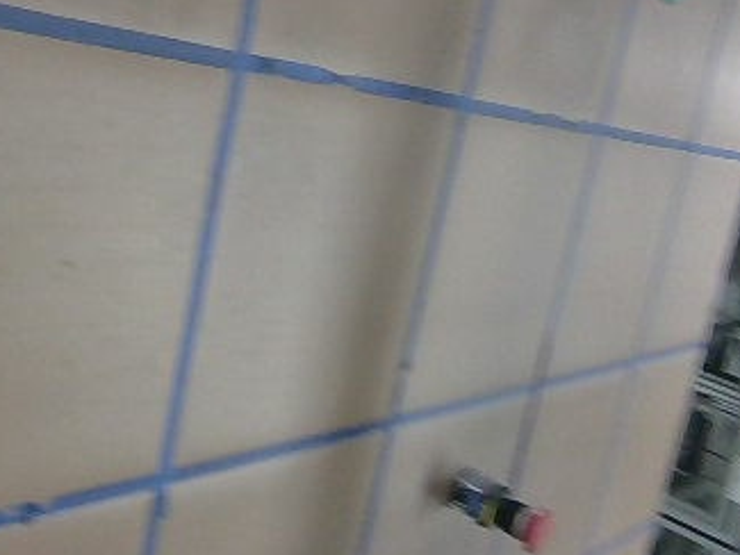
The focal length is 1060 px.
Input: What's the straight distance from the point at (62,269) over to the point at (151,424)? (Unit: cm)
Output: Approximately 12.4 cm.
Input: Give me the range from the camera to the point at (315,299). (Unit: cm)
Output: About 67.2 cm from the camera.
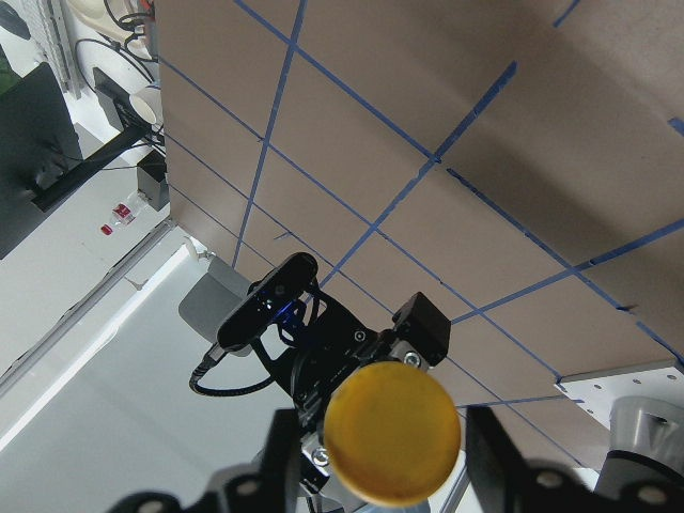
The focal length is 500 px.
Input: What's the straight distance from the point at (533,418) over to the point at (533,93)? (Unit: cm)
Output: Approximately 80.2 cm.
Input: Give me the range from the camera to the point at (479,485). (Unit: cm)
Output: About 14.8 cm from the camera.
